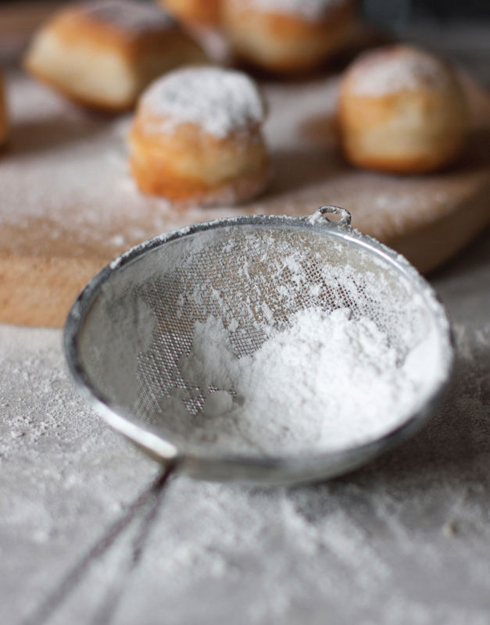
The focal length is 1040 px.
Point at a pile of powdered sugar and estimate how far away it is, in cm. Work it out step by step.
Position in the image: (300, 386)
Endpoints: (164, 400), (441, 372)
Size in pixels = sqrt((441 - 164)**2 + (400 - 372)**2) = 278 px
Physical size ~ 7.5 cm
Distance from the camera = focal length * physical size / size in pixels = 1040 * 7.5 / 278 = 28.1 cm
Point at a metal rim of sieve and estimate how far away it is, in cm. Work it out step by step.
Position in the image: (248, 462)
Endpoints: (76, 383), (451, 346)
Size in pixels = sqrt((451 - 76)**2 + (383 - 346)**2) = 377 px
Physical size ~ 8.9 cm
Distance from the camera = focal length * physical size / size in pixels = 1040 * 8.9 / 377 = 24.6 cm
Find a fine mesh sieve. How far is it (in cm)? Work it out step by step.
Position in the image: (246, 306)
Endpoints: (68, 359), (437, 300)
Size in pixels = sqrt((437 - 68)**2 + (359 - 300)**2) = 374 px
Physical size ~ 10.4 cm
Distance from the camera = focal length * physical size / size in pixels = 1040 * 10.4 / 374 = 28.9 cm
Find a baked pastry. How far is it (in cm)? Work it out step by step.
Position in the image: (199, 137)
Endpoints: (155, 81), (249, 197)
Size in pixels = sqrt((249 - 155)**2 + (197 - 81)**2) = 149 px
Physical size ~ 5.0 cm
Distance from the camera = focal length * physical size / size in pixels = 1040 * 5.0 / 149 = 34.9 cm
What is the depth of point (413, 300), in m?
0.28
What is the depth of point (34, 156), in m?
0.39
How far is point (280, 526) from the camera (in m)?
0.26
